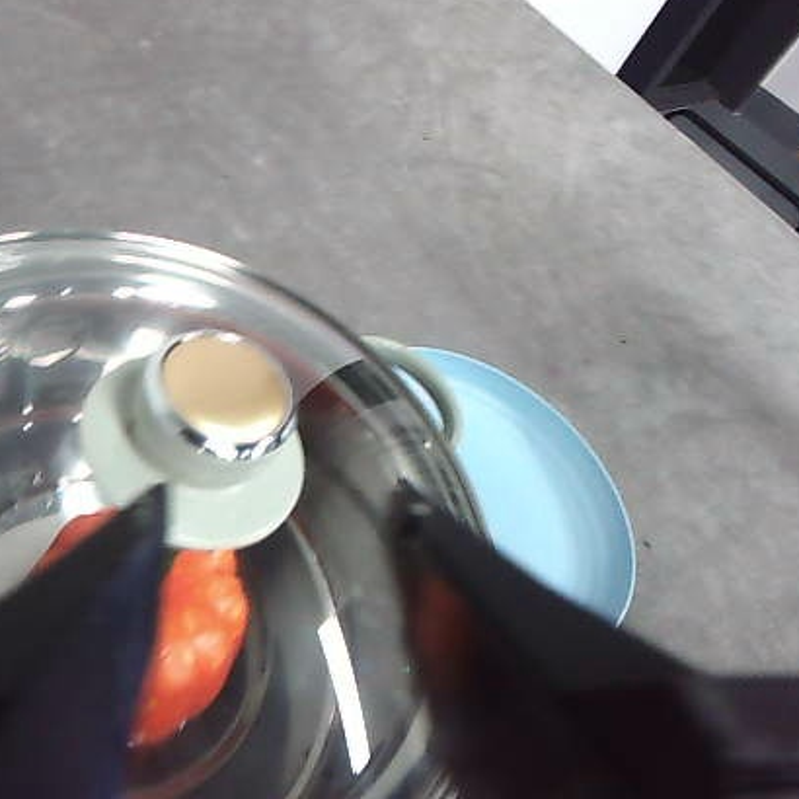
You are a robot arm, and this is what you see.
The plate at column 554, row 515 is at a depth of 0.532 m.
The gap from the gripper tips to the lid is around 0.236 m.
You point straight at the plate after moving 0.164 m right and 0.217 m down.
